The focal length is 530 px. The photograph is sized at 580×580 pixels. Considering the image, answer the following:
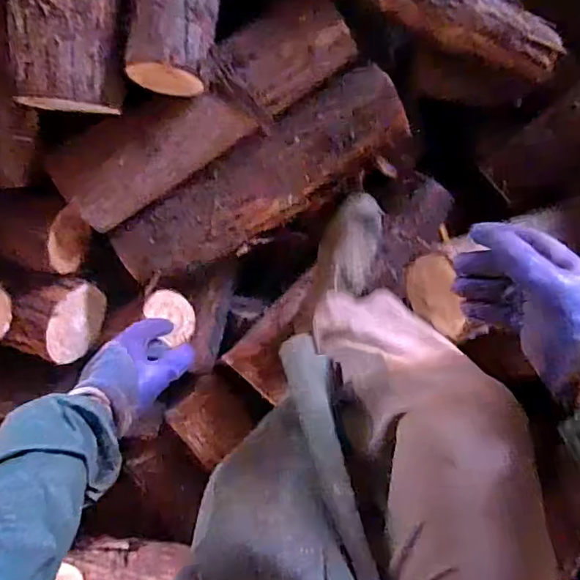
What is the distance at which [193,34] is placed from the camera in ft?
2.239

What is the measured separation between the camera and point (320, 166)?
0.844 m

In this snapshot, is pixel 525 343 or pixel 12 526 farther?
pixel 525 343

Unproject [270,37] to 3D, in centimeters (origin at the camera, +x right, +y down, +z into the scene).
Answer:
(-2.8, -37.0, 78.1)

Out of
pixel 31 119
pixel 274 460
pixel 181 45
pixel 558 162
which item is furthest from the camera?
pixel 558 162

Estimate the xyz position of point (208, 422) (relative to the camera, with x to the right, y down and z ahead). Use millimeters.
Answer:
(-156, 252, 1015)

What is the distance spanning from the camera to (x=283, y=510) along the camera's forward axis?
49.6 centimetres

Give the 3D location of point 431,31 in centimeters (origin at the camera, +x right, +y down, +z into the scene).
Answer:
(22.3, -40.8, 83.9)

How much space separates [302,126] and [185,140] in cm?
17.9

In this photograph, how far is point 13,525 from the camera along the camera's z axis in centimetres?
34.5

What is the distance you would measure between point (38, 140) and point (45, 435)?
50.8 centimetres

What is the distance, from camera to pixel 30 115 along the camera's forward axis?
29.67 inches

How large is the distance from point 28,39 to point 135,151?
193mm

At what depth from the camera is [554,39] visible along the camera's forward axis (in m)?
0.817

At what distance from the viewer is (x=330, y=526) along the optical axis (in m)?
0.470

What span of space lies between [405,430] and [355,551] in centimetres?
10.9

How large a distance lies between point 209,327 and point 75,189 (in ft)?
1.128

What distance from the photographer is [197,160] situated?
0.812 metres

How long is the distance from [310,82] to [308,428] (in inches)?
20.76

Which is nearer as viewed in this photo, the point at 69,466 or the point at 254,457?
the point at 69,466

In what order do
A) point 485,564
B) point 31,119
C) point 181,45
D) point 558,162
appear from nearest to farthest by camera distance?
point 485,564 → point 181,45 → point 31,119 → point 558,162

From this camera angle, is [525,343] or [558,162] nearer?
[525,343]

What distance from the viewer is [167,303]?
86.2cm
